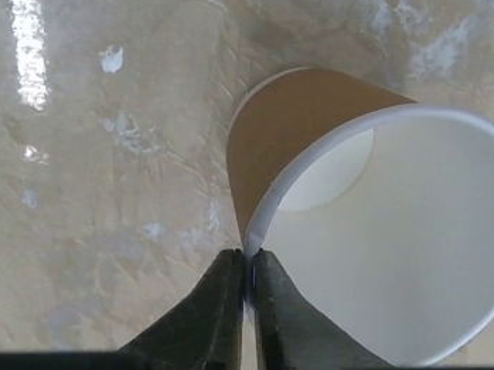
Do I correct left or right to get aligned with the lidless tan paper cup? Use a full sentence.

Measured against the claw, the lidless tan paper cup lies right.

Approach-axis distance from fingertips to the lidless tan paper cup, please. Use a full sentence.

The approach depth from the fingertips to the lidless tan paper cup is about 50 millimetres.

